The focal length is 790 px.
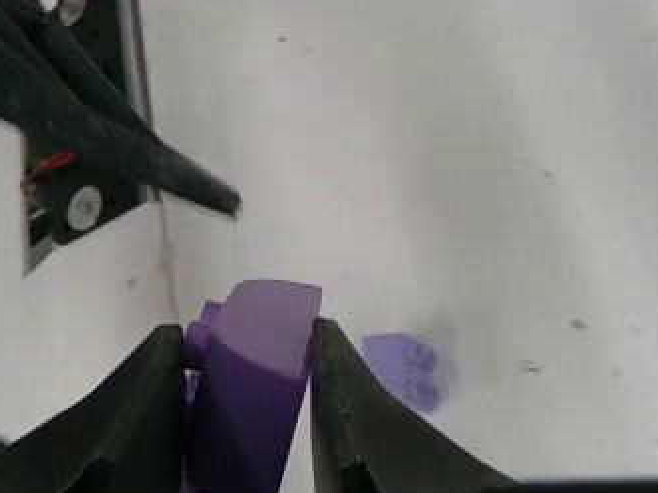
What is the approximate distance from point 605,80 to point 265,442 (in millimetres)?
283

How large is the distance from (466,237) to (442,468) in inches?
11.58

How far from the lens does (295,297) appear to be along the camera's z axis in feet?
0.509

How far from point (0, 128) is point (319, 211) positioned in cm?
30.2

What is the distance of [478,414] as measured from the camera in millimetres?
343

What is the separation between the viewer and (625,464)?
309 millimetres

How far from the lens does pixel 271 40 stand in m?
0.467

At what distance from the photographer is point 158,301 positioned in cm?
45.2

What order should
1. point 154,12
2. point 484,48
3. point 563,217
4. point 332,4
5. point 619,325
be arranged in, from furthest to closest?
1. point 154,12
2. point 332,4
3. point 484,48
4. point 563,217
5. point 619,325

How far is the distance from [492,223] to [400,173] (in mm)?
56

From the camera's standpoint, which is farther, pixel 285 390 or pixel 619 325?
pixel 619 325

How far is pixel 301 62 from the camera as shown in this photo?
450 millimetres

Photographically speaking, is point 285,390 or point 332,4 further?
point 332,4

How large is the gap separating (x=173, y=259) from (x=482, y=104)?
0.196 m

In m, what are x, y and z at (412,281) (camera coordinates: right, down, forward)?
(0.039, 0.016, 0.376)

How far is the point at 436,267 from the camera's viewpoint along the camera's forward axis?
372mm

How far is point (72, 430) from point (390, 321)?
29.1cm

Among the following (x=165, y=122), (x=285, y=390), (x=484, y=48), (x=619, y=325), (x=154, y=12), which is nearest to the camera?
(x=285, y=390)

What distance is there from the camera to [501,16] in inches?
15.46

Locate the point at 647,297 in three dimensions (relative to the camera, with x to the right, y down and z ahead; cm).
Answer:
(12.7, 2.0, 32.2)

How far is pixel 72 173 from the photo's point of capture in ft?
1.710

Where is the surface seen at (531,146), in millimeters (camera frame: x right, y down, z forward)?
(92, -46, 365)

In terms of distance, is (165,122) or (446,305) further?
(165,122)
